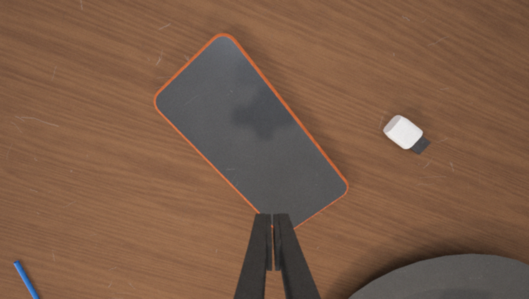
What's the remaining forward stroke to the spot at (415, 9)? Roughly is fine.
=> Around 8 cm to go.
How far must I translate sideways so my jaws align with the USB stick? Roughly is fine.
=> That's 10 cm right.
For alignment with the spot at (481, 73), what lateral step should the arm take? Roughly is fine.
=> Looks like 15 cm right.
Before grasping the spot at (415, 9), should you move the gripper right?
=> yes
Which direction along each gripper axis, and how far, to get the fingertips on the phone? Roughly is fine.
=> The move is 1 cm left, 2 cm up and 8 cm forward.
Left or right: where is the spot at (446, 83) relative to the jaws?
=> For the spot at (446, 83), it's right.
